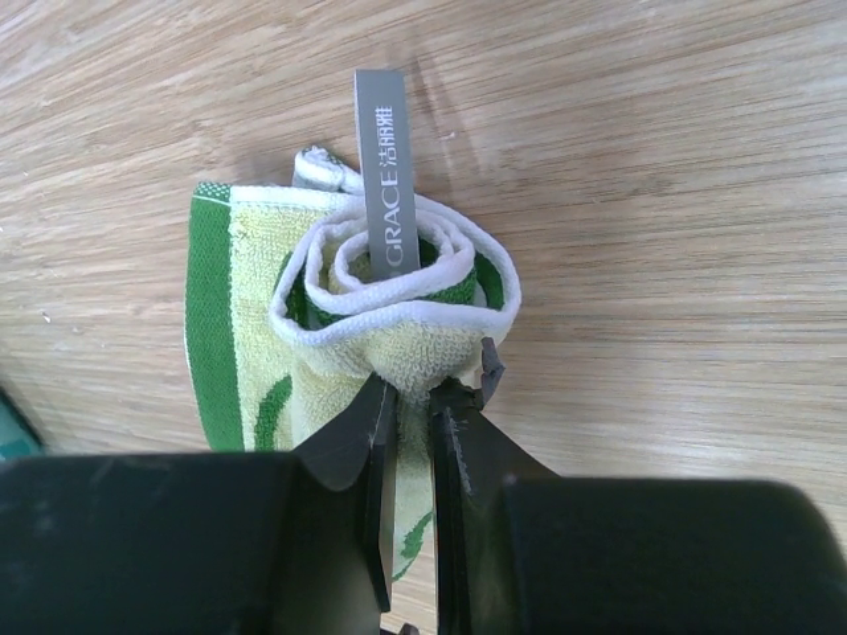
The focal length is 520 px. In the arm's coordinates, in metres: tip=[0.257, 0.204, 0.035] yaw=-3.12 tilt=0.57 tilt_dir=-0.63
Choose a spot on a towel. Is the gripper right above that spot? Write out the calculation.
Towel: at (289, 320)
Going straight down, the gripper lands at: (452, 337)
Gap right in the image: about -0.023 m
Gap up in the image: about 0.025 m
Image right, in the arm's axes = (cos(yaw), sin(yaw)) = (cos(-3.12), sin(-3.12)) = (-1.000, -0.022)
Image up, in the arm's axes = (-sin(yaw), cos(yaw)) = (0.022, -1.000)
Move = gap right * image right + gap up * image up = -0.023 * (-1.000, -0.022) + 0.025 * (0.022, -1.000) = (0.024, -0.024) m
Goal = tip + move = (0.257, 0.204) + (0.024, -0.024) = (0.281, 0.180) m
Length of the move = sqrt(0.024^2 + (-0.024)^2) = 0.034 m
Lined up (within 0.02 m)? 0.034 >= 0.02, so no
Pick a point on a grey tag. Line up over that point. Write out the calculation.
Grey tag: at (380, 89)
Going straight down, the gripper lands at: (452, 337)
Gap right in the image: about -0.016 m
Gap up in the image: about 0.075 m
Image right, in the arm's axes = (cos(yaw), sin(yaw)) = (cos(-3.12), sin(-3.12)) = (-1.000, -0.022)
Image up, in the arm's axes = (-sin(yaw), cos(yaw)) = (0.022, -1.000)
Move = gap right * image right + gap up * image up = -0.016 * (-1.000, -0.022) + 0.075 * (0.022, -1.000) = (0.018, -0.075) m
Goal = tip + move = (0.257, 0.204) + (0.018, -0.075) = (0.275, 0.129) m
Length of the move = sqrt(0.018^2 + (-0.075)^2) = 0.077 m
Lined up to begin with (within 0.02 m)? 0.077 >= 0.02, so no
